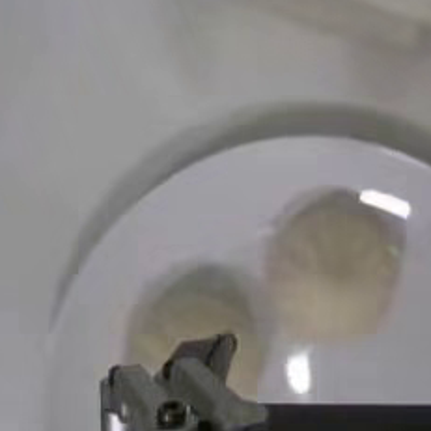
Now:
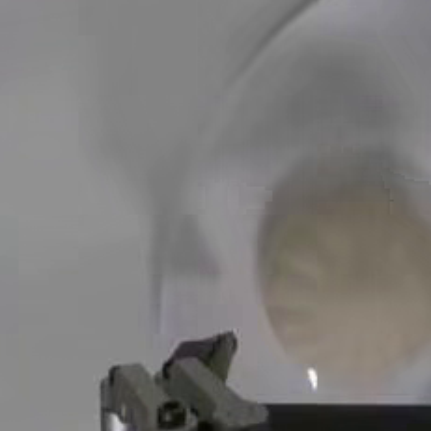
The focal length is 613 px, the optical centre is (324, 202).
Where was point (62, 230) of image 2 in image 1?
out of view
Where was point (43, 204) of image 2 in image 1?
out of view
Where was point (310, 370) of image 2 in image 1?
hidden
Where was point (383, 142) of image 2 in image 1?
[240, 262]
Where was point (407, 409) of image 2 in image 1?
on the gripper
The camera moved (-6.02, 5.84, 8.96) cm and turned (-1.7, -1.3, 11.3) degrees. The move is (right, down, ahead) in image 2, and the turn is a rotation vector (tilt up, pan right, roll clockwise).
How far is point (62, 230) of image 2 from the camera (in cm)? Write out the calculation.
Same point in image 1: out of view, so can't triangulate
Depth ≈ 26.7 cm
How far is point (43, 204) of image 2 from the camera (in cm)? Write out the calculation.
Same point in image 1: out of view, so can't triangulate
Depth ≈ 26.7 cm
